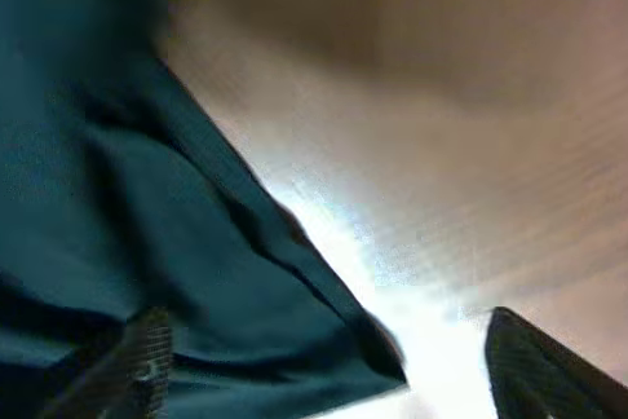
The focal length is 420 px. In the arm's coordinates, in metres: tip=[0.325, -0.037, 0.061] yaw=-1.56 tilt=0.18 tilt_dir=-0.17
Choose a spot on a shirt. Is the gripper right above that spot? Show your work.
Shirt: pixel (243, 292)
Spot straight below the gripper: (324, 224)
Error right in the image ≈ -0.034 m
Error up in the image ≈ -0.031 m
Image right, in the arm's axes = (cos(yaw), sin(yaw)) = (cos(-1.56), sin(-1.56)) = (0.011, -1.000)
Image up, in the arm's axes = (-sin(yaw), cos(yaw)) = (1.000, 0.011)
Move = error right · image right + error up · image up = -0.034 · (0.011, -1.000) + (-0.031) · (1.000, 0.011) = (-0.031, 0.034) m
Target = tip + move = (0.325, -0.037) + (-0.031, 0.034) = (0.294, -0.003) m
Distance to move = √((-0.031)² + 0.034²) = 0.046 m
Lined up (within 0.02 m)? 0.046 ≥ 0.02, so no
